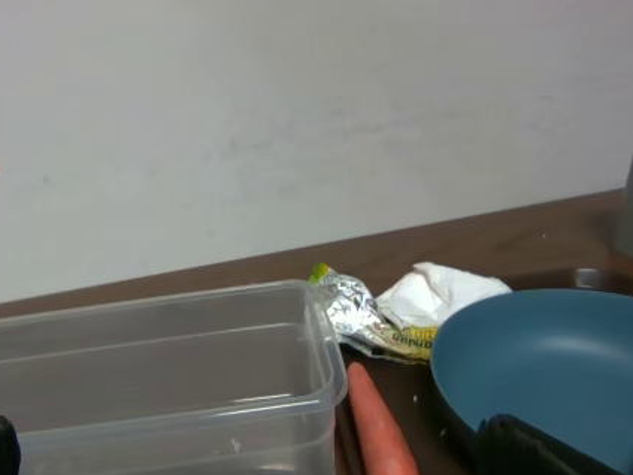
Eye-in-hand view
Prompt: As the wrist camera sees it, which direction, right or left, brings the gripper toward contact with the white tissue @ <436, 290>?
1) left 2) right
Response: 2)

Prompt: A time-of-flight sensor at the camera times light round trips. Which gives the shorter round trip: the white tissue @ <436, 290> or the carrot @ <387, 456>?
1) the white tissue 2) the carrot
Response: 2)

Prompt: Would the white tissue @ <436, 290> need a longer hook than the carrot @ <387, 456> to pull it in to the camera?
1) yes 2) no
Response: 1)

